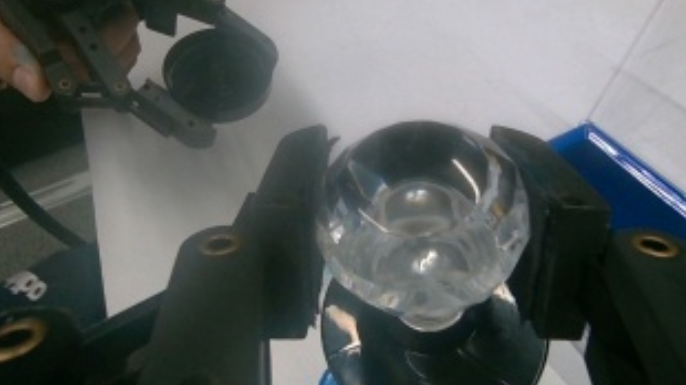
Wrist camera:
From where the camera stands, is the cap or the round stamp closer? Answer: The round stamp.
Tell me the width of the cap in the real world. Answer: Approx. 5.4 cm.
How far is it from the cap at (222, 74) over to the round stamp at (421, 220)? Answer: Approx. 19.6 cm.
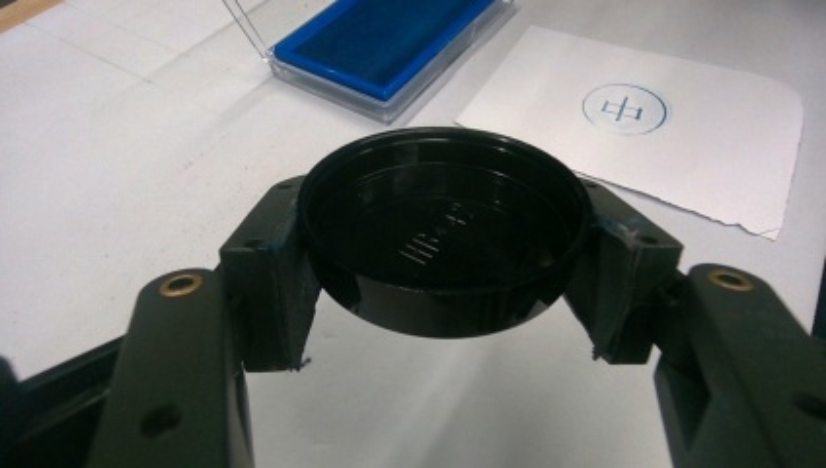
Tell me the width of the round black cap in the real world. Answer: Approx. 6.0 cm.
